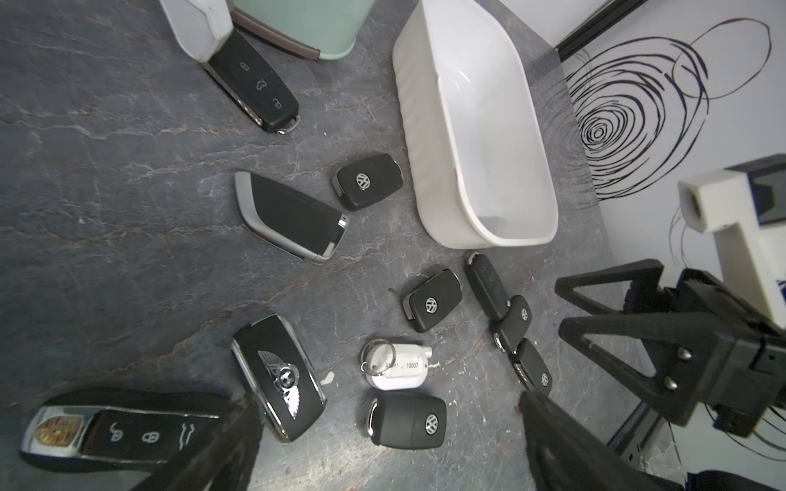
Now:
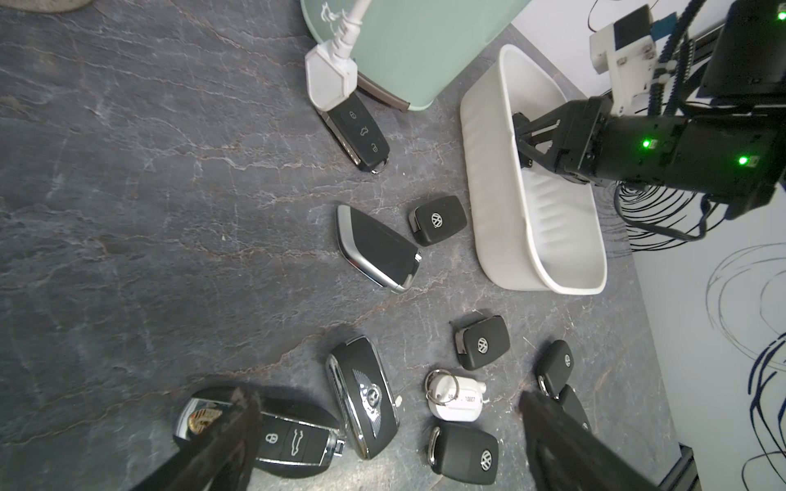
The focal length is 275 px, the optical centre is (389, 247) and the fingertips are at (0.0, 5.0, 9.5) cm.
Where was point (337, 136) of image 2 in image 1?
[230, 93]
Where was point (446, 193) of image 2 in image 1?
[378, 152]
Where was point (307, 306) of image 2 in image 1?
[205, 288]
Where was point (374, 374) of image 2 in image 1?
[289, 353]
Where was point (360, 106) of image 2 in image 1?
[252, 55]
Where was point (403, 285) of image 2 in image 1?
[324, 254]
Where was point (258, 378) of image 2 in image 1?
[144, 374]
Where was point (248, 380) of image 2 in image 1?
[130, 377]
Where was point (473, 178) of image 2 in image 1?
[409, 133]
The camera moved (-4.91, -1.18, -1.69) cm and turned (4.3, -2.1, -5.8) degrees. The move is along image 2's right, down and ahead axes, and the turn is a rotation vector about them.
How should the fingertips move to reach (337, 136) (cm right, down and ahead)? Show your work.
Match in image 1: (230, 93)
Lens distortion: small
Without the rotation = (230, 93) rotated by (-4.3, 2.1, 5.8) degrees = (263, 108)
Shift in x = 263 - 337 = -74 px
Pixels from centre = 263 - 389 = -126 px
Depth = (focal length * move right - pixels from centre * move ahead) / shift = (275 * (-4.91) - (-126) * (-1.69)) / (-74) = (-1350.25 - 212.94) / (-74) = -1563.19 / (-74) = 21.1 cm
Right of the camera: about -4.0 cm
Down from the camera: about -8.0 cm
Offset = (right, down, depth) - fingertips = (-4.0, -8.0, 21.1) - (0.0, 5.0, 9.5) = (-4.0, -13.0, 11.6) cm
If I closed now, would that point be between the fingertips? no
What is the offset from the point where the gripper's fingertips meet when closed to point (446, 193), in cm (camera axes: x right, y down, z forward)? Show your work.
Match in image 1: (378, 152)
Lens distortion: small
Without the rotation = (378, 152) rotated by (-4.3, 2.1, 5.8) degrees = (397, 174)
Shift in x = 397 - 446 = -49 px
Pixels from centre = 397 - 389 = 8 px
Depth = (focal length * move right - pixels from centre * move ahead) / shift = (275 * (-4.91) - 8 * (-1.69)) / (-49) = (-1350.25 - (-13.52)) / (-49) = -1336.73 / (-49) = 27.3 cm
Right of the camera: about 5.6 cm
Down from the camera: about -5.0 cm
Offset = (right, down, depth) - fingertips = (5.6, -5.0, 27.3) - (0.0, 5.0, 9.5) = (5.6, -10.0, 17.8) cm
If I closed now, would that point be between the fingertips? no
